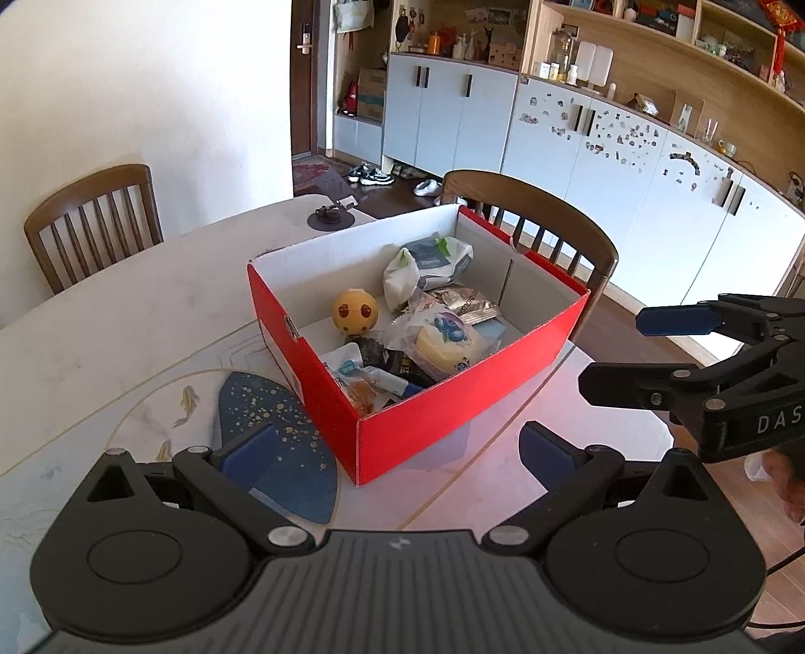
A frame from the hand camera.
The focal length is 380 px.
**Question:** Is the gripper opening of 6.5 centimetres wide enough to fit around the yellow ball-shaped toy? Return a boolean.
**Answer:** True

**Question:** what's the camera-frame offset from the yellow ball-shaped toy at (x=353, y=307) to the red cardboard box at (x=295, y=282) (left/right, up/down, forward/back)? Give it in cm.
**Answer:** 6.7 centimetres to the left, 3.0 centimetres up, 2.3 centimetres forward

